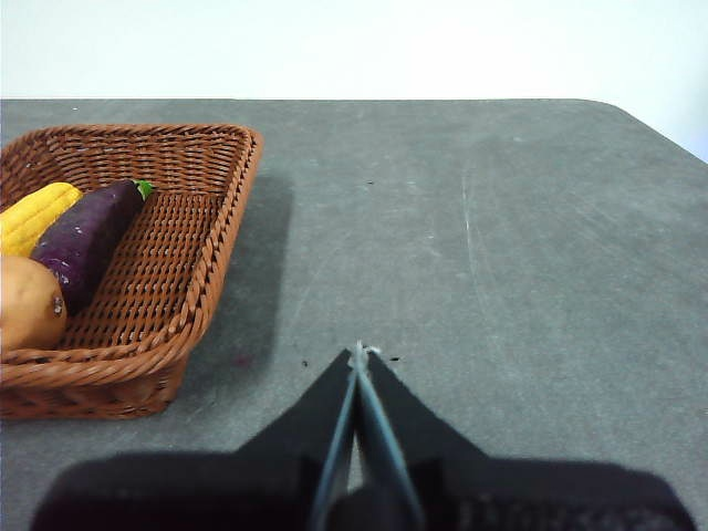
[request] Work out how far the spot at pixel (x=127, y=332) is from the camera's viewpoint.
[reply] 296 mm from the camera.
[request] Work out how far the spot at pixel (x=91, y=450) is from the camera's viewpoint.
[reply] 235 mm from the camera.
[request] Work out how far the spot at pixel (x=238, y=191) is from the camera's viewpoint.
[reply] 334 mm from the camera.
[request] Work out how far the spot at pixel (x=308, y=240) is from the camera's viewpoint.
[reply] 396 mm from the camera.
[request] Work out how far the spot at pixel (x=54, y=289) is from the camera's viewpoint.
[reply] 256 mm from the camera.
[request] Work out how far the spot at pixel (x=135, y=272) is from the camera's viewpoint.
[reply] 343 mm from the camera.
